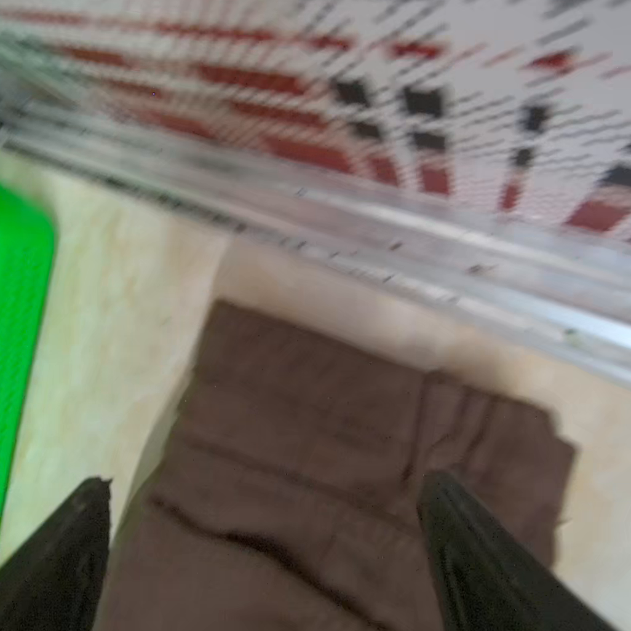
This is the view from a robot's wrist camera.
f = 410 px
Quick sanity check: is the cloth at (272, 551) closer than 20 centimetres to the end effector tips? (Y/N)
Answer:
Y
